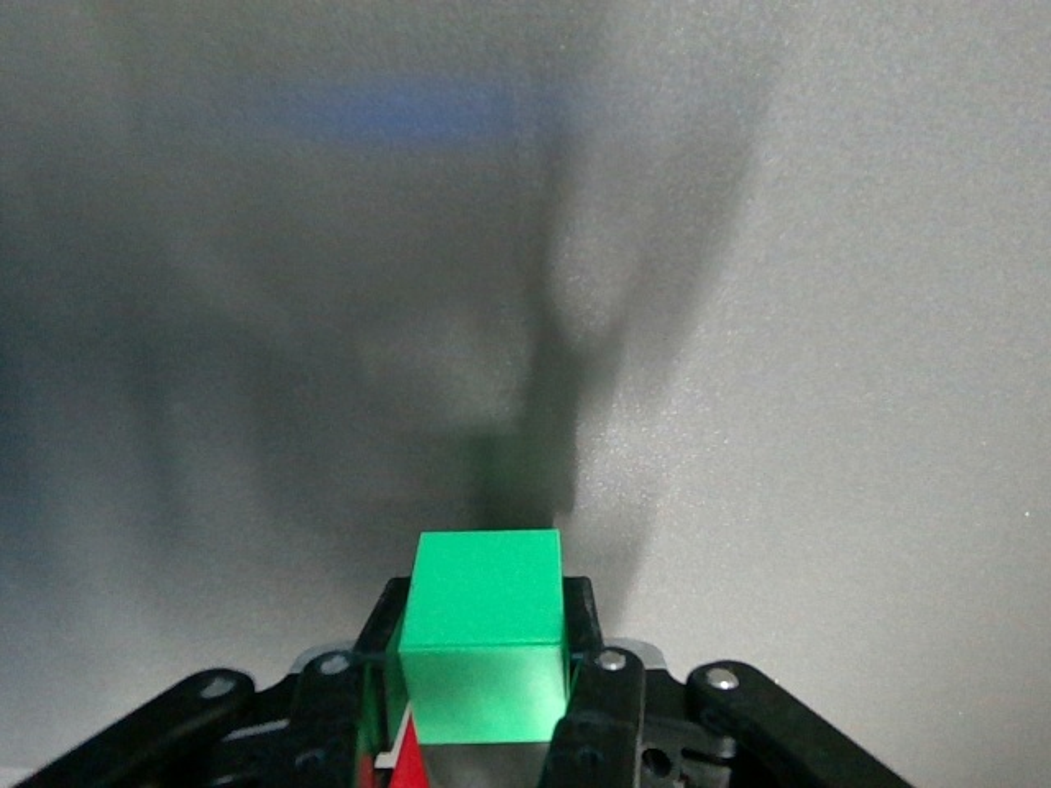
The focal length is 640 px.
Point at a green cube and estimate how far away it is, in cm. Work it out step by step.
Position in the image: (483, 632)
Edges: (480, 533), (484, 743)
Span in the image = sqrt((484 - 480)**2 + (743 - 533)**2) = 210 px
Physical span ~ 4.7 cm
Depth = focal length * physical span / span in the image = 640 * 4.7 / 210 = 14.3 cm
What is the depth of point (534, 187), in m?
0.128
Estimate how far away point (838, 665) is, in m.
0.206
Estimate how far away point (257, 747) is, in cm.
10.4
